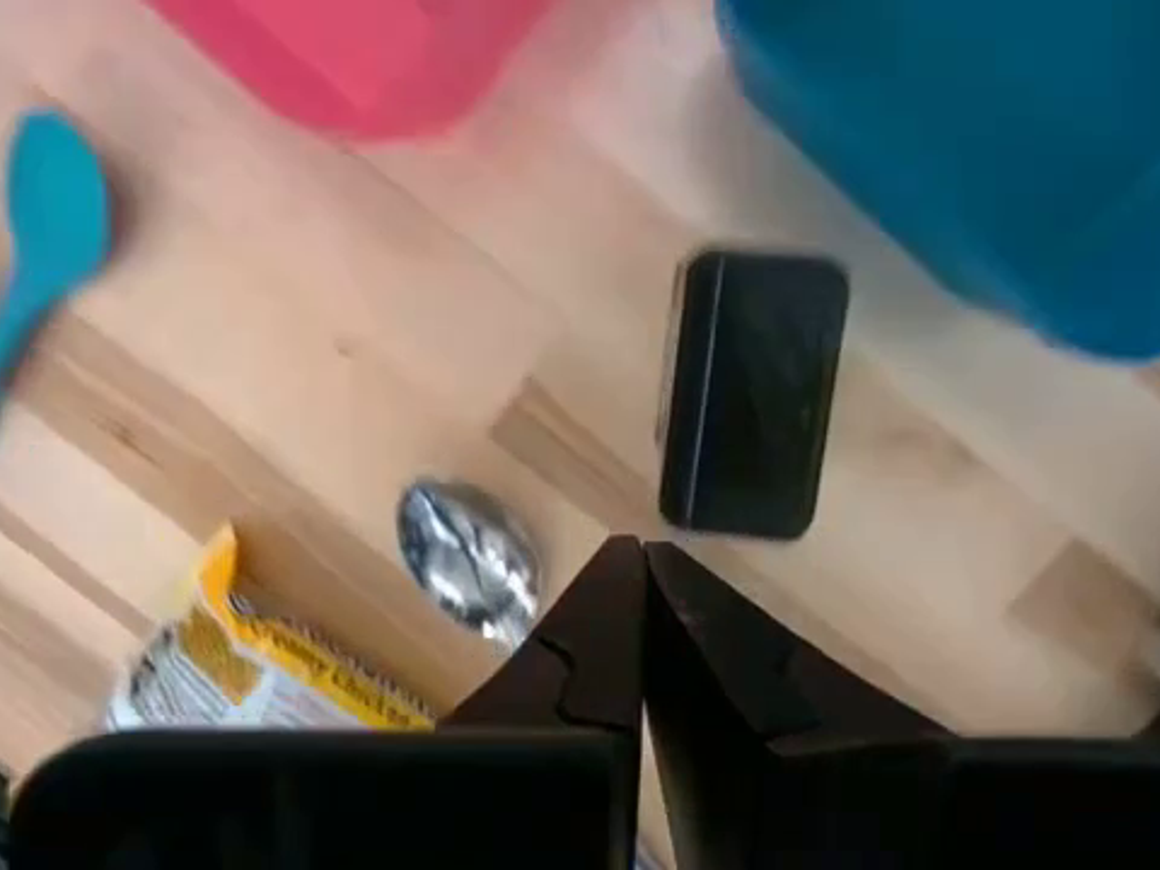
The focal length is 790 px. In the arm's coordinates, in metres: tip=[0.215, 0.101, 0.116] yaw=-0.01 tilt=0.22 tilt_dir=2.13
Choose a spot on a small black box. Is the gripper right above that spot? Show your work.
Small black box: pixel (757, 392)
Going straight down, the gripper lands at: (653, 483)
Error right in the image ≈ 0.020 m
Error up in the image ≈ 0.019 m
Image right, in the arm's axes = (cos(yaw), sin(yaw)) = (cos(-0.01), sin(-0.01)) = (1.000, -0.010)
Image up, in the arm's axes = (-sin(yaw), cos(yaw)) = (0.010, 1.000)
Move = error right × image right + error up × image up = 0.020 × (1.000, -0.010) + 0.019 × (0.010, 1.000) = (0.020, 0.019) m
New position = tip + move = (0.215, 0.101) + (0.020, 0.019) = (0.235, 0.120) m
Length of the move = √(0.020² + 0.019²) = 0.028 m
Lined up (within 0.02 m)? 0.028 ≥ 0.02, so no
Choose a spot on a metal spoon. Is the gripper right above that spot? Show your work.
Metal spoon: pixel (470, 554)
Going straight down, the gripper lands at: (653, 483)
Error right in the image ≈ -0.057 m
Error up in the image ≈ -0.039 m
Image right, in the arm's axes = (cos(yaw), sin(yaw)) = (cos(-0.01), sin(-0.01)) = (1.000, -0.010)
Image up, in the arm's axes = (-sin(yaw), cos(yaw)) = (0.010, 1.000)
Move = error right × image right + error up × image up = -0.057 × (1.000, -0.010) + (-0.039) × (0.010, 1.000) = (-0.057, -0.038) m
New position = tip + move = (0.215, 0.101) + (-0.057, -0.038) = (0.158, 0.063) m
Length of the move = √((-0.057)² + (-0.038)²) = 0.069 m
Lined up (within 0.02 m)? 0.069 ≥ 0.02, so no
